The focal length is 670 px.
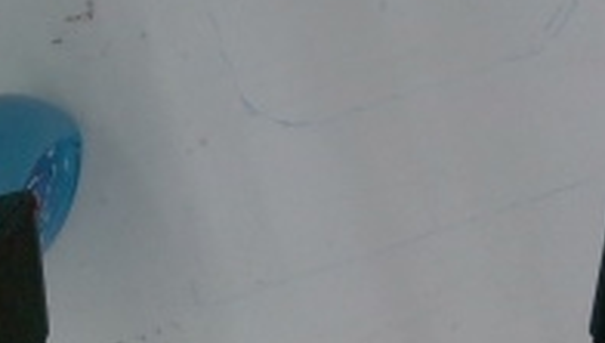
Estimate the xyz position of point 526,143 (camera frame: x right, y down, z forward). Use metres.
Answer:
(0.112, -0.014, 0.347)

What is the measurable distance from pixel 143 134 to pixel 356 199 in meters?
0.111

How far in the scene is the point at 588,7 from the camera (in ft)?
1.130

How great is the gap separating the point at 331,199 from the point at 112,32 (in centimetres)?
13.5

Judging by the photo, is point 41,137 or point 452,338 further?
point 452,338

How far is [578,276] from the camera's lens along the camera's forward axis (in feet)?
1.171

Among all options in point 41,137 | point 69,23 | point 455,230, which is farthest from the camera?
point 455,230

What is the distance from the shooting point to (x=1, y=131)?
0.232 metres

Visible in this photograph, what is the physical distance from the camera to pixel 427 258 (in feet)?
1.140

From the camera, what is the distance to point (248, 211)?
33.5cm

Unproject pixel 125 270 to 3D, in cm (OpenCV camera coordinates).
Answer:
(-9.0, 5.0, 33.1)

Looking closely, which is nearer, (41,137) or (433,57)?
(41,137)

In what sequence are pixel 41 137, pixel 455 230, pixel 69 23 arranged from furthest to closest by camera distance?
pixel 455 230
pixel 69 23
pixel 41 137

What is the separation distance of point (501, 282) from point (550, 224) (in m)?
0.039

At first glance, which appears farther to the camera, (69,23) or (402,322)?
(402,322)

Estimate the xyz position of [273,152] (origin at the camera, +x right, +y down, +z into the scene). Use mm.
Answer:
(-15, -9, 334)

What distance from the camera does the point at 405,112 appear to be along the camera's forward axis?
33.9 cm

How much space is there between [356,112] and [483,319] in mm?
127

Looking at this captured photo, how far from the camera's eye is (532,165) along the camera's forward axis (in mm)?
349

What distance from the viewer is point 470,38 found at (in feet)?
1.113

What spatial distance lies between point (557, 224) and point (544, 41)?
92 millimetres

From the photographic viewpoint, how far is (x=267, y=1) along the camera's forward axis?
1.071 ft
